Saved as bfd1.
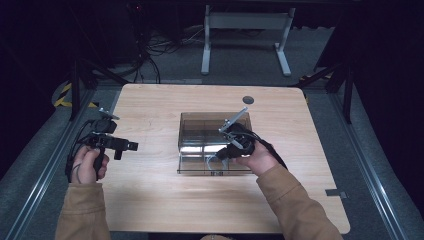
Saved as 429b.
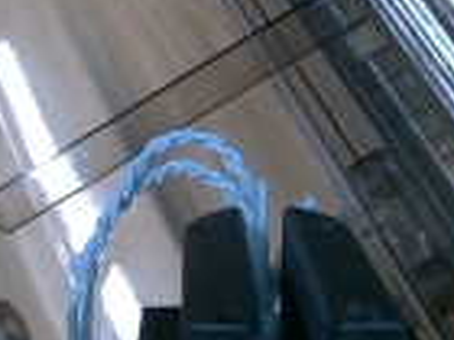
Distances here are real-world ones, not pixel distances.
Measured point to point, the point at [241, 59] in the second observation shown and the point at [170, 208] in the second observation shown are 0.053 metres apart.
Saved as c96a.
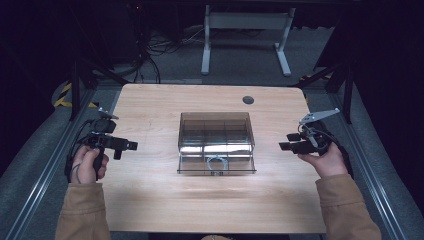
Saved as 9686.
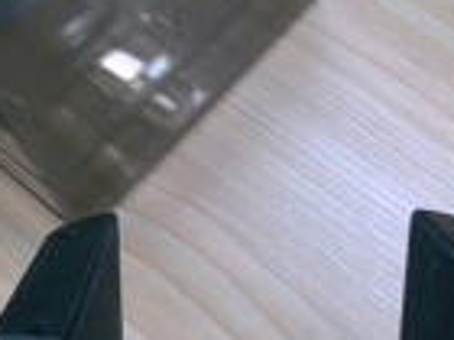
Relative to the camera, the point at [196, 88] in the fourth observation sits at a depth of 0.245 metres.
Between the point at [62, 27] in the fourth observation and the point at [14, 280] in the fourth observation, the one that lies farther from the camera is the point at [14, 280] in the fourth observation.
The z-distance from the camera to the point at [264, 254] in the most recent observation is 0.236 metres.
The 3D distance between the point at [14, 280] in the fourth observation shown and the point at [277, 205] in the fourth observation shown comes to 0.094 metres.
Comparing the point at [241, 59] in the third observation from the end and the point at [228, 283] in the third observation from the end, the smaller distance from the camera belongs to the point at [228, 283] in the third observation from the end.
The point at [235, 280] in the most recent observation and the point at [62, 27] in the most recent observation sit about 0.102 metres from each other.
